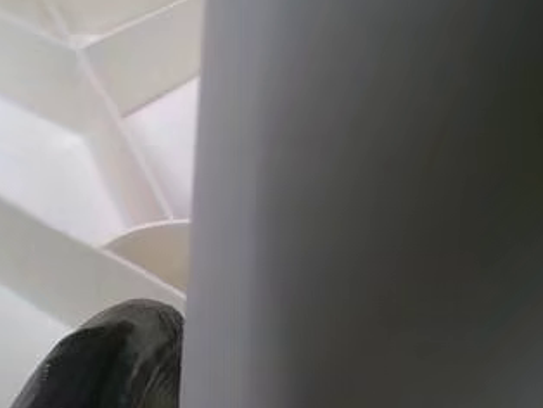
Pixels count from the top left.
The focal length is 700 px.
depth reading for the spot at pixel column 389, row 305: 6.3 centimetres
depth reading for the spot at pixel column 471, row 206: 6.1 centimetres
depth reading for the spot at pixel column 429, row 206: 6.2 centimetres
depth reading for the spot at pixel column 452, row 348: 6.3 centimetres
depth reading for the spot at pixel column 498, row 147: 6.2 centimetres
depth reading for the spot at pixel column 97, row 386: 6.5 centimetres
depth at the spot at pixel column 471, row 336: 6.3 centimetres
